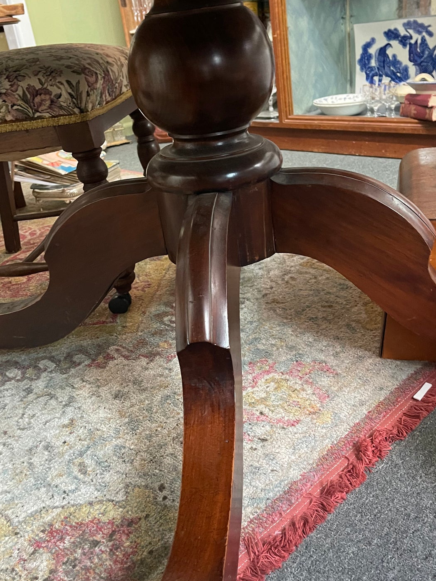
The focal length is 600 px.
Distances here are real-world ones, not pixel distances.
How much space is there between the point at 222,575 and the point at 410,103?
1695 millimetres

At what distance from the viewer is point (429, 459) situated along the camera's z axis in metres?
0.67

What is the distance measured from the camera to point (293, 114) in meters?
2.15

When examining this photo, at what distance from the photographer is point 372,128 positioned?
1.92 meters

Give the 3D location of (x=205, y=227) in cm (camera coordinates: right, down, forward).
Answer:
(-1, -7, 63)

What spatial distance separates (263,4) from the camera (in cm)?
230

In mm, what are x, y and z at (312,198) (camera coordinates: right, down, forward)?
(115, -113, 729)

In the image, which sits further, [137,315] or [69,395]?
[137,315]

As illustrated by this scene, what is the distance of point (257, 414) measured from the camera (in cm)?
79

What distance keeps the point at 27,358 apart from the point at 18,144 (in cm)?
36

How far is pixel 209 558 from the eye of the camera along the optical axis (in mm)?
484

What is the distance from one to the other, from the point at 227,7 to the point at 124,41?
2591 millimetres

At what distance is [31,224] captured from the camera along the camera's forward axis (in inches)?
70.8

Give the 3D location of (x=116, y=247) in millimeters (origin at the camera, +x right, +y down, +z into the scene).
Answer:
(-136, -59, 814)

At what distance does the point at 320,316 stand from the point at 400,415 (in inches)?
11.7

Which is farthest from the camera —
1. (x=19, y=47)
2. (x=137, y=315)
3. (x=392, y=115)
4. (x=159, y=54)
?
(x=19, y=47)

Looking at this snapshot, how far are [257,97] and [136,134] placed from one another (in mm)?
607

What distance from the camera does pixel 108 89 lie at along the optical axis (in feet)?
3.05

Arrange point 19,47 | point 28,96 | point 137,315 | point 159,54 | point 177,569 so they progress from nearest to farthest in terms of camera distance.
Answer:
point 177,569 → point 159,54 → point 28,96 → point 137,315 → point 19,47

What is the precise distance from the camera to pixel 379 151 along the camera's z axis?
1954mm

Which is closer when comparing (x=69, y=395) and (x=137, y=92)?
(x=137, y=92)

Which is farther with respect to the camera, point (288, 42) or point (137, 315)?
point (288, 42)

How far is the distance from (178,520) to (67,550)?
17cm
